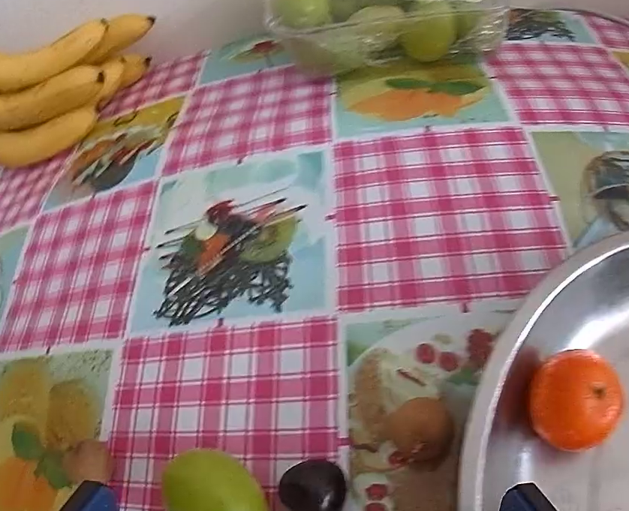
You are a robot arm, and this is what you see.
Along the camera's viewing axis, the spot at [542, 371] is 16 cm out.
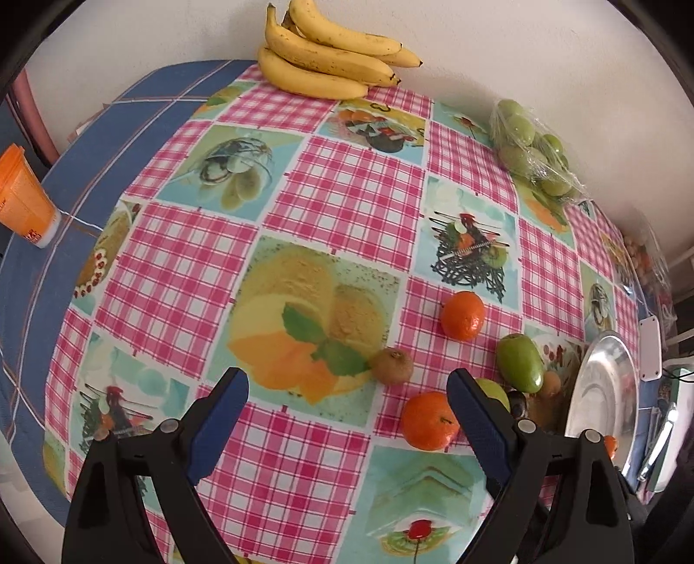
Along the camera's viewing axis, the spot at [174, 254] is 18 cm out.
